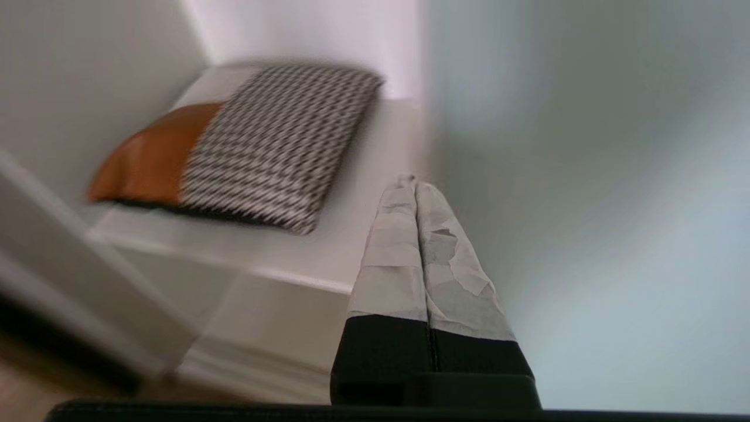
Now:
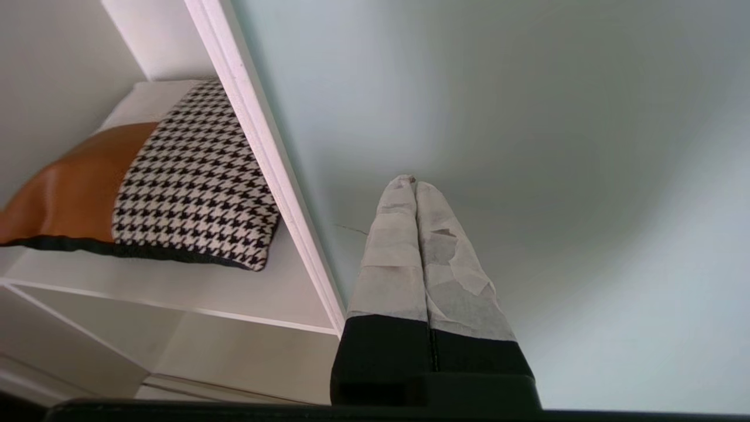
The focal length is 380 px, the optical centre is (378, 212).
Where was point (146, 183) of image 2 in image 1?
[211, 154]
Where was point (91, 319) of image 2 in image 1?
[157, 277]
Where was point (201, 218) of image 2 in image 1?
[258, 185]
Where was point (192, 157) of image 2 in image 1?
[253, 132]
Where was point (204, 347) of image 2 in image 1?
[250, 314]
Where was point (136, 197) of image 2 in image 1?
[202, 166]
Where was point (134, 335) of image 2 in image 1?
[191, 297]
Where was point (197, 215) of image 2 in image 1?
[254, 183]
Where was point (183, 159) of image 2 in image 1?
[245, 134]
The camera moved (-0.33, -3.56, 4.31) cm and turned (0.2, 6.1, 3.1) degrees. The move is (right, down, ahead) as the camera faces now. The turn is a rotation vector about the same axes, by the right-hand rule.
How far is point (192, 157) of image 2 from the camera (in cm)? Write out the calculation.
Same point in image 1: (253, 132)
Lens distortion: small
Corrected for the turn = (253, 132) rotated by (-0.2, -6.1, -3.1) degrees = (202, 138)
Disparity in y = 138 - 157 = -19 px
Pixels from centre = 138 - 212 = -74 px
Depth = (focal length * move down - pixels from centre * move ahead) / disparity = (380 * (-3.56) - (-74) * 4.31) / (-19) = (-1352.8 - (-318.94)) / (-19) = -1033.86 / (-19) = 54.4 cm
